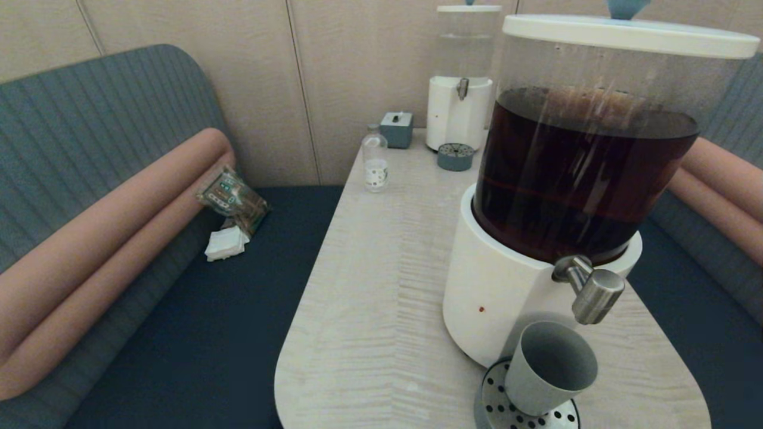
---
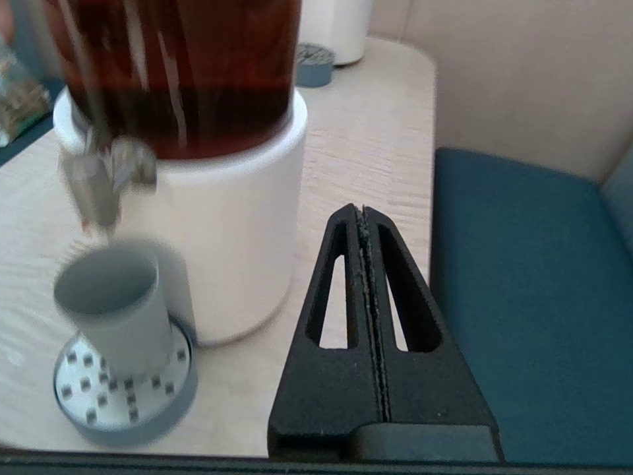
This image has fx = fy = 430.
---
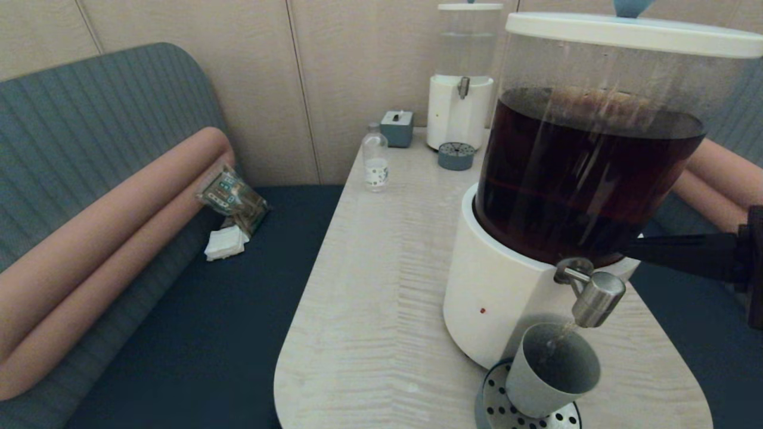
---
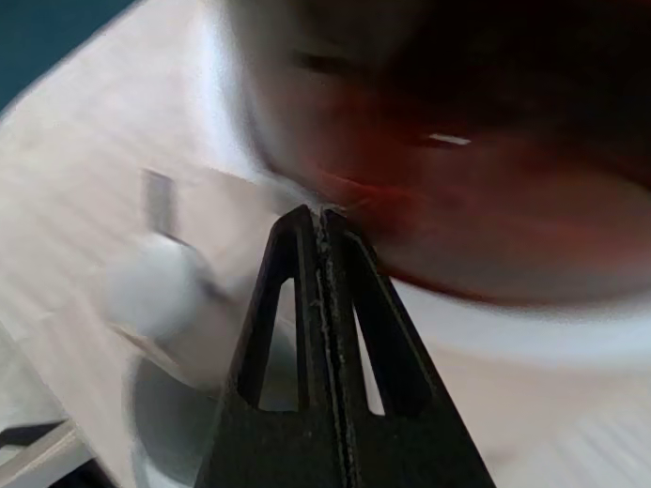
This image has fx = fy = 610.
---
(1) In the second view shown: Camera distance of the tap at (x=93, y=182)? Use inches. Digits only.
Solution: 9.5
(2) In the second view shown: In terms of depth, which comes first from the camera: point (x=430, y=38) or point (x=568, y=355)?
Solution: point (x=568, y=355)
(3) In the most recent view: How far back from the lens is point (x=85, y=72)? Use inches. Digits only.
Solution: 19.3
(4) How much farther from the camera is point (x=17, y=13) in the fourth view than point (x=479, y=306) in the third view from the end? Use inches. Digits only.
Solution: 7.4
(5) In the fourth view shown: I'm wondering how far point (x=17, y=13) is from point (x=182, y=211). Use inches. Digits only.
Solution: 31.8
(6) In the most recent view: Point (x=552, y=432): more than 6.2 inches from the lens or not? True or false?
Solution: true
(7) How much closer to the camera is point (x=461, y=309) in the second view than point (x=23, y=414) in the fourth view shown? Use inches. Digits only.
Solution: 14.5
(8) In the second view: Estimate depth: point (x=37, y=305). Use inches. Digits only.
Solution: 18.5
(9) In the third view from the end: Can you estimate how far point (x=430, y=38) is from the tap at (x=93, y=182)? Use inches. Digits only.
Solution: 45.2
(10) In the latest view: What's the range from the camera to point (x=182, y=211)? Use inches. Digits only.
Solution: 16.6
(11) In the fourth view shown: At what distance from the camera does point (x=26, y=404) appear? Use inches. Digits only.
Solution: 46.5
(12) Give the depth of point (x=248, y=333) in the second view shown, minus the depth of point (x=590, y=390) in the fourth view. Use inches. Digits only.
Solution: 4.3
